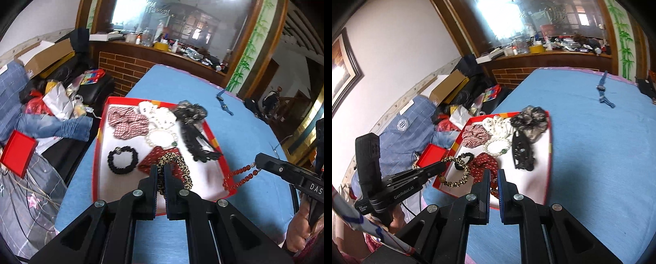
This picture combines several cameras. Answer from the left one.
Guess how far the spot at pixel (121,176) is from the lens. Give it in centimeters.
19cm
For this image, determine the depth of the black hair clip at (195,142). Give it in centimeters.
26cm
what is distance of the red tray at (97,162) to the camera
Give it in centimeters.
18cm
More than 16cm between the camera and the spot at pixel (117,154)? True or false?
True
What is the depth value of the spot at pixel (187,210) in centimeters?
7cm
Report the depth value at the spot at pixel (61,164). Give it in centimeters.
52cm
